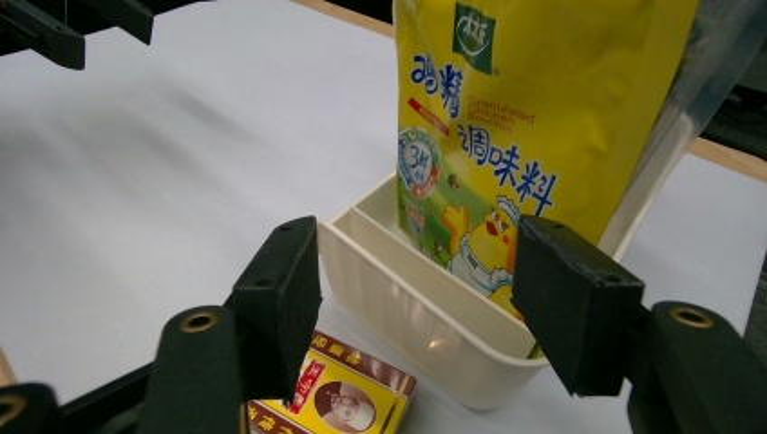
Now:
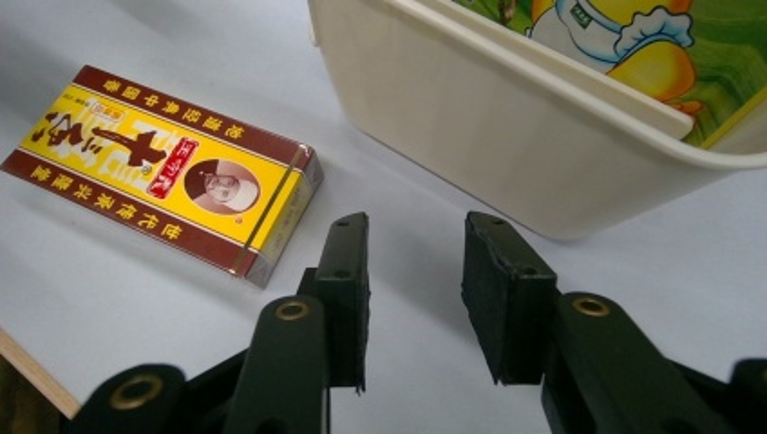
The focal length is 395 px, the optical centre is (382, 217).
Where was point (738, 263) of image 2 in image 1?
out of view
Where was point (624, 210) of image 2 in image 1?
[493, 388]
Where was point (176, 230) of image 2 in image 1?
hidden
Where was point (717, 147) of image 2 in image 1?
[545, 353]
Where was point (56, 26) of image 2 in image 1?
[154, 204]
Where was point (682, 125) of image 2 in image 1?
[531, 336]
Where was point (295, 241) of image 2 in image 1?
hidden
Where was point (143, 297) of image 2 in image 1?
hidden
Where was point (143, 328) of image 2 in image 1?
out of view
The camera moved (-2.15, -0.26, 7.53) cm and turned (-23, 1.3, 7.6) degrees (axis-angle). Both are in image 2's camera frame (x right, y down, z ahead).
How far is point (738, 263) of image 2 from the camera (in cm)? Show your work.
Match in image 1: out of view, so can't triangulate
Depth by eye ~ 16.6 cm
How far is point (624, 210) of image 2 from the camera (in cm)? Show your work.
Match in image 1: (493, 388)
Lens distortion: small
With the camera's turn undone = (493, 388) rotated by (23, -1.3, -7.6) degrees = (485, 206)
Parallax in x = 485 - 624 = -139 px
Pixels from centre = 485 - 382 = 103 px
Depth = (focal length * move right - pixels from centre * move ahead) / parallax = (395 * (-2.15) - 103 * 7.53) / (-139) = (-849.25 - 775.59) / (-139) = -1624.84 / (-139) = 11.7 cm
